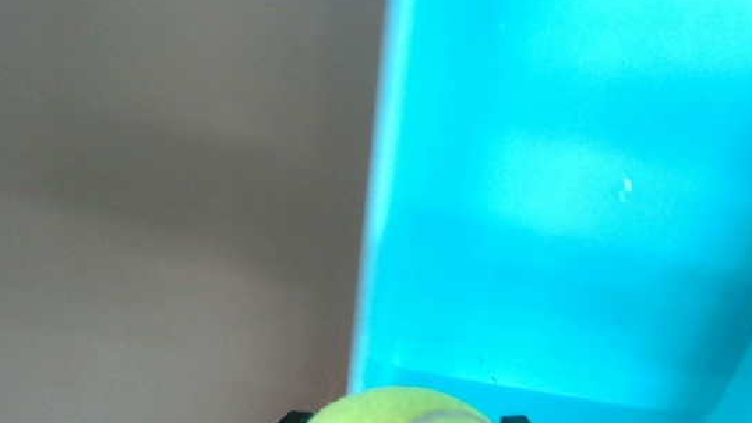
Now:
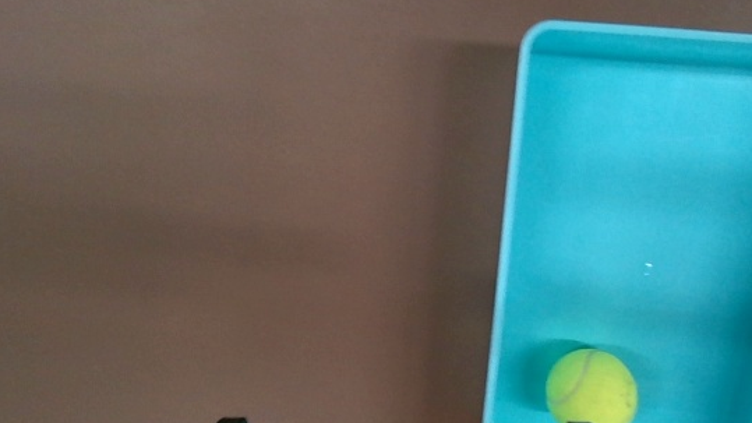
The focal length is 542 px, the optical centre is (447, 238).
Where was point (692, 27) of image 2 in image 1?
out of view
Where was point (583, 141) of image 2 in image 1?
[571, 18]
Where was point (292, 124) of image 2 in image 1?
out of view
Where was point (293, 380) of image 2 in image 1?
[156, 305]
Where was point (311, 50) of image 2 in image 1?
out of view
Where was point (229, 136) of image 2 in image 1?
out of view
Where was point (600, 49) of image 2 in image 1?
out of view
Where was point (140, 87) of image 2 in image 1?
out of view
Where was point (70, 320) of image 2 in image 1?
out of view
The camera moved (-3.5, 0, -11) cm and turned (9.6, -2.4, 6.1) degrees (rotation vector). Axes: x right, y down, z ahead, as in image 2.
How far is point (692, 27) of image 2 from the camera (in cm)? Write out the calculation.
In image 1: out of view, so can't triangulate
Estimated depth ≈ 35.8 cm
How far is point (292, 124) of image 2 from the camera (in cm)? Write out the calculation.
In image 1: out of view, so can't triangulate
Estimated depth ≈ 38.3 cm
